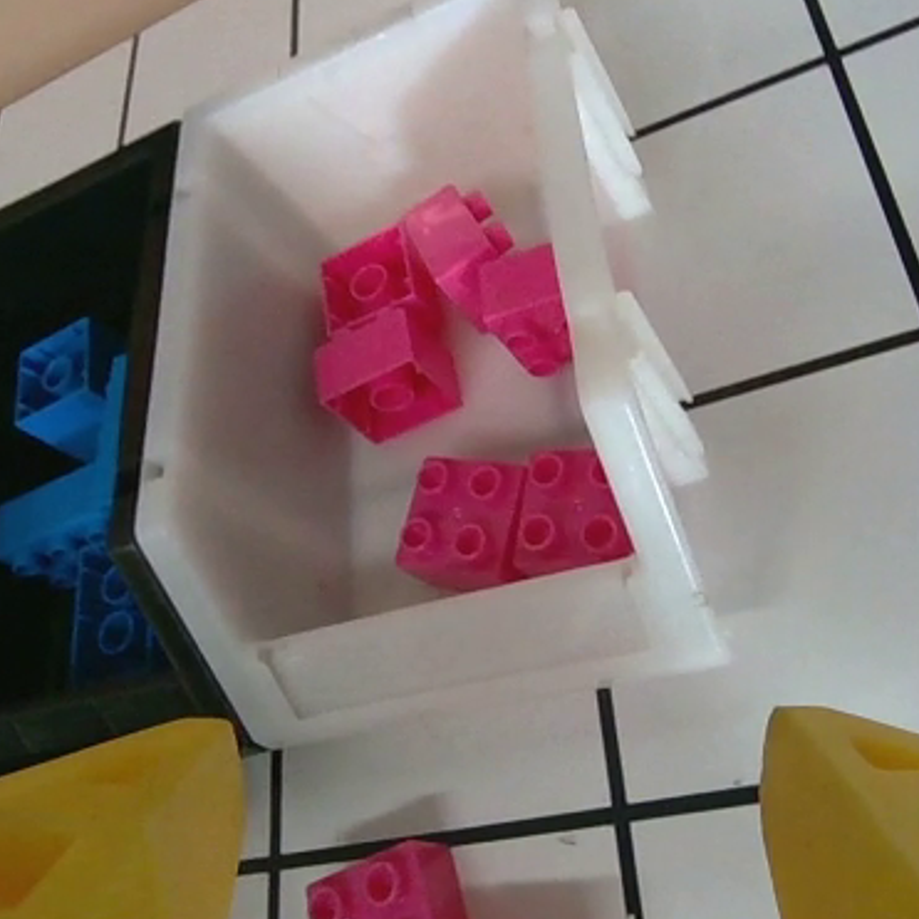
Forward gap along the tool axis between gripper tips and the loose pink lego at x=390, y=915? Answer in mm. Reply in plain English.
Estimated 80 millimetres.

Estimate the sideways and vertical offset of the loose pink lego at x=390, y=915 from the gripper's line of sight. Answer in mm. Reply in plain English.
22 millimetres to the left and 132 millimetres down in the gripper's frame.

